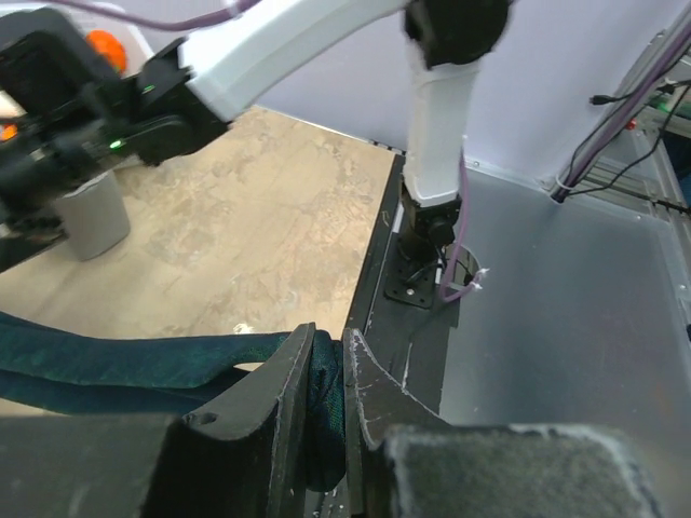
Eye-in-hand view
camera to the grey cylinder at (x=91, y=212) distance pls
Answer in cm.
Approximately 49.7 centimeters.
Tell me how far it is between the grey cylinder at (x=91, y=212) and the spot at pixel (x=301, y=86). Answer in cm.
Approximately 47.7 centimeters.
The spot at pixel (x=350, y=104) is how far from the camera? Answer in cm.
Approximately 81.9 centimeters.
